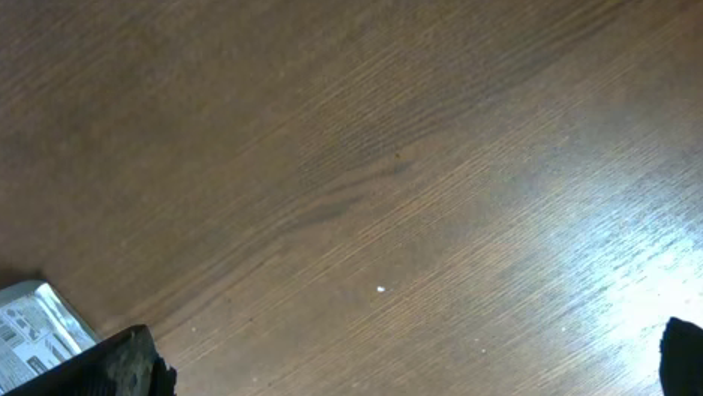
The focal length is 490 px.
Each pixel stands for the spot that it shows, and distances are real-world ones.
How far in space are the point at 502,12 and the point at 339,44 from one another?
10.8cm

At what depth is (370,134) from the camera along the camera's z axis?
32.1 centimetres

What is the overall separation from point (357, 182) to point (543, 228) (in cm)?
13.2

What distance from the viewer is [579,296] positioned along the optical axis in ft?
1.097

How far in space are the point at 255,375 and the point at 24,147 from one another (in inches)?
8.48

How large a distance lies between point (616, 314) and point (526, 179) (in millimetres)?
120

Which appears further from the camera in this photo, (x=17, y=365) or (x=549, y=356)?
(x=549, y=356)

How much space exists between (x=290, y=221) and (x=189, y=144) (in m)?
0.082

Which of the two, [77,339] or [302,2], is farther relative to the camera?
[77,339]

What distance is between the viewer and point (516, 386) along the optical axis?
1.140ft

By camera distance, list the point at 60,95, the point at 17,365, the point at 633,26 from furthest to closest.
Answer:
1. the point at 60,95
2. the point at 633,26
3. the point at 17,365

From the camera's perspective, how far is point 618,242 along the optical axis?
1.073ft

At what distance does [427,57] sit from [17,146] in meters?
0.273

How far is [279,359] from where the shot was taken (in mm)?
350

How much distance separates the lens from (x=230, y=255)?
33.8 centimetres

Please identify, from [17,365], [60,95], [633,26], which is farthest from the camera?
[60,95]

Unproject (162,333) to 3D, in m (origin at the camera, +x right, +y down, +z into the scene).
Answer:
(-0.129, 0.093, 0.349)

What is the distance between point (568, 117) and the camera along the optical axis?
31.4cm

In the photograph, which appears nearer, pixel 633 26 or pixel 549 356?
pixel 633 26

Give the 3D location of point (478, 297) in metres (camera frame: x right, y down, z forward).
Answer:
(0.090, 0.069, 0.337)

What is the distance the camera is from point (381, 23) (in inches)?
12.14

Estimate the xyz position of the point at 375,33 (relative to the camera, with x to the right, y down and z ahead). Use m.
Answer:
(0.016, -0.106, 0.310)

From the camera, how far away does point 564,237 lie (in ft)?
1.075
